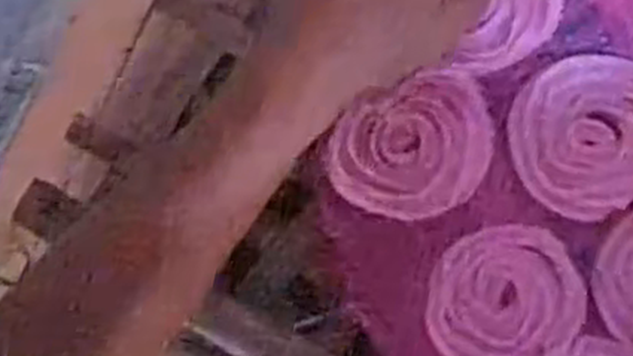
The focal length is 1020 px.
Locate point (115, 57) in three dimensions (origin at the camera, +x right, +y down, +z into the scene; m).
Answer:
(-0.110, -0.066, 0.566)

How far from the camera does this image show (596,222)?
1.525ft

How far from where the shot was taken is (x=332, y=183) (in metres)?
0.49

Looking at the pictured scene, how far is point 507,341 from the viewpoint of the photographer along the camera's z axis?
0.47m

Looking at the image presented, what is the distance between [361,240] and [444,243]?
41 mm

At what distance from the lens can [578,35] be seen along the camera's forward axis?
46.8 cm

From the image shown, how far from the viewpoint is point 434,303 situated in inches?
18.92

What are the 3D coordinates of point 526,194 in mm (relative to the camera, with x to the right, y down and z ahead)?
(98, 8, 470)

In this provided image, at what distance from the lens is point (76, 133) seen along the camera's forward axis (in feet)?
1.74

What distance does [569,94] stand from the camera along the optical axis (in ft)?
1.54

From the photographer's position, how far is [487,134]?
1.549 feet

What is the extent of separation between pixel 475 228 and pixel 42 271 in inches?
7.69

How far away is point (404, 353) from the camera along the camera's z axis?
485 millimetres

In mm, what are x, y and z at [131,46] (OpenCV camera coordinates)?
(-100, -72, 564)
